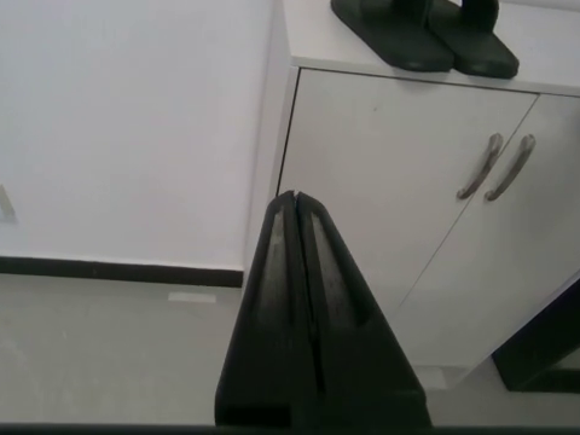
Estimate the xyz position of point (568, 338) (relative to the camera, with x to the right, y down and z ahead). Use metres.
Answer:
(0.468, 0.205, 0.693)

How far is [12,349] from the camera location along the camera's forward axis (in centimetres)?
70.5

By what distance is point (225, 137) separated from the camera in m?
0.613

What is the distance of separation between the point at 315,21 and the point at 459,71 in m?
0.133

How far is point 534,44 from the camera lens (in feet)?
1.333

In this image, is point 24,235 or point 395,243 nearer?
point 395,243

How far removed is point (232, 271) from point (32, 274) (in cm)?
42.7

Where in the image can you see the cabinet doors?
(459, 230)

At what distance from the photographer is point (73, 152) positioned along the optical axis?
61.2cm

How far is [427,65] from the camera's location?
30.8 cm

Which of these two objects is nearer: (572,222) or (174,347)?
(572,222)

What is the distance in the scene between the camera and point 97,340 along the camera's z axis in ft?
2.454

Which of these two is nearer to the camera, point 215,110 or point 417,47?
point 417,47

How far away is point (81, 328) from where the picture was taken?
0.757 m

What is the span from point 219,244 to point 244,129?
0.893ft

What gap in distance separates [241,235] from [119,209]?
9.11 inches

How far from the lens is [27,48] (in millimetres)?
498

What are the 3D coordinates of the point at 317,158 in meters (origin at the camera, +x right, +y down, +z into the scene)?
(0.024, -0.054, 0.367)
